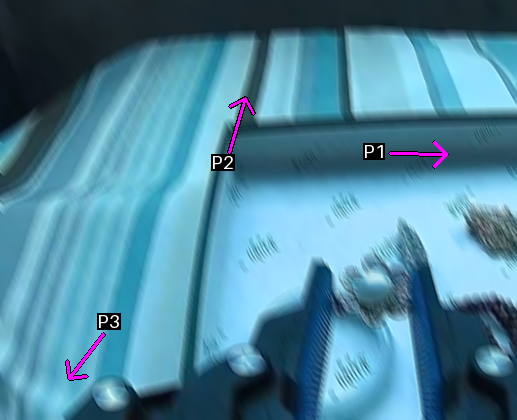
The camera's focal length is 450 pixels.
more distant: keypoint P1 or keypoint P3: Keypoint P1.
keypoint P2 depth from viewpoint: 15.8 inches.
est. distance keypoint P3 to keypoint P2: 11.1 inches.
